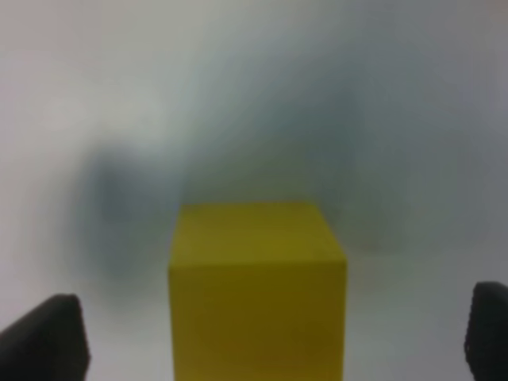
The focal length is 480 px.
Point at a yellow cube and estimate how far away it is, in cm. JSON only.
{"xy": [259, 290], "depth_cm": 10.8}
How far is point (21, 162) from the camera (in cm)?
13.9
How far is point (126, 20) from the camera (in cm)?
13.2
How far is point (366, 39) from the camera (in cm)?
13.8
